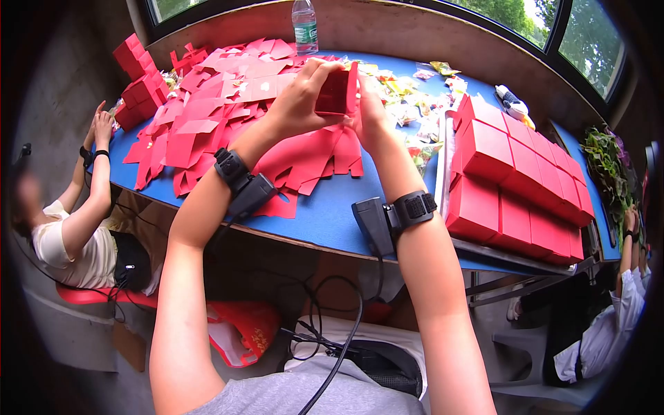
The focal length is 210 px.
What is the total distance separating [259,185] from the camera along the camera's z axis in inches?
10.49

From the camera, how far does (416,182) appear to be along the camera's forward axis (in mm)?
237

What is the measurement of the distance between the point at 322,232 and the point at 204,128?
0.928ft

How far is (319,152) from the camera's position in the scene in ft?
1.069

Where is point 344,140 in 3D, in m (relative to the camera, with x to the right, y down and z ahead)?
(0.015, -0.096, 0.351)

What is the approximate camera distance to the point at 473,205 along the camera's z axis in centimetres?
23.6

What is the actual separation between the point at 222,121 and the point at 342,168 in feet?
0.767

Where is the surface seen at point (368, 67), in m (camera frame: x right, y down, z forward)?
(0.086, -0.329, 0.467)

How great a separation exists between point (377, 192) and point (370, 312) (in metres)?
0.403

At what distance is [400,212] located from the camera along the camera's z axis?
9.30 inches

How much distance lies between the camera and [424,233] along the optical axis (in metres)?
0.217

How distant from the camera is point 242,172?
266 millimetres

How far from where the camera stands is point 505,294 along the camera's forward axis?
0.879 metres

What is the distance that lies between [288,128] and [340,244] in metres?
0.167

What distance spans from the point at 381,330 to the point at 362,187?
1.264ft

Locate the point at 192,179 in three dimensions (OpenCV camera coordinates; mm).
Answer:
(-246, -30, 309)

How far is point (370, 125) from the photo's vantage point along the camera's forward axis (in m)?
0.262

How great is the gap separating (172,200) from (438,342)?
0.457 meters
